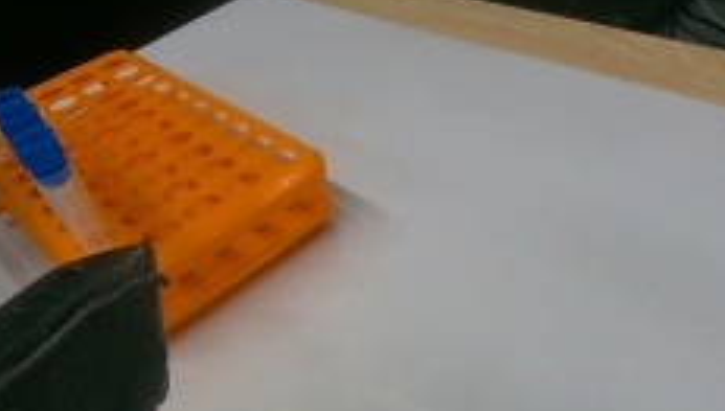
Query: Distance from camera: which is greater, point (538,224) or point (619,365)?
Result: Point (538,224) lies farther out.
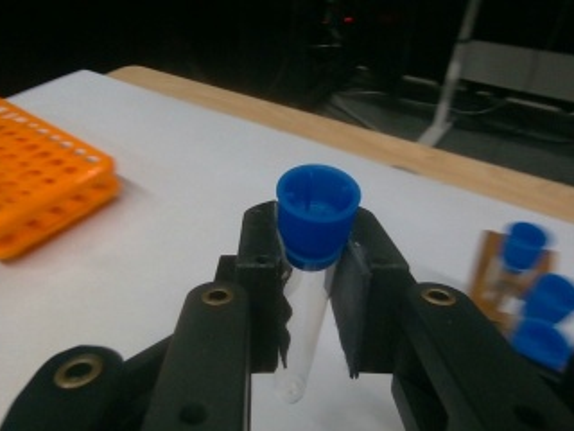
Query: Distance from camera: which is greater, point (122,316) or point (221,20)?
Result: Point (221,20) lies farther out.
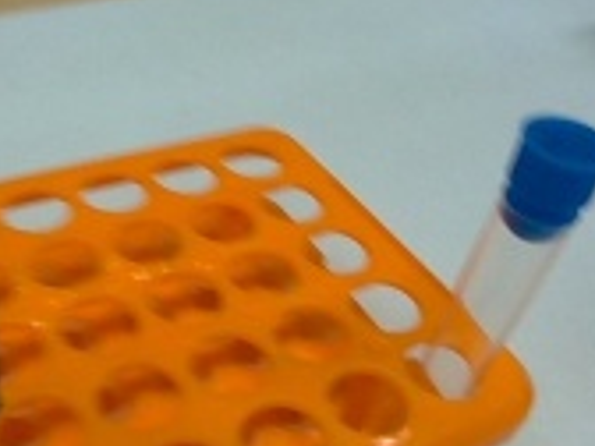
Query: Distance from camera: which is greater, point (196,277) or point (476,58)?
Result: Point (476,58) lies farther out.
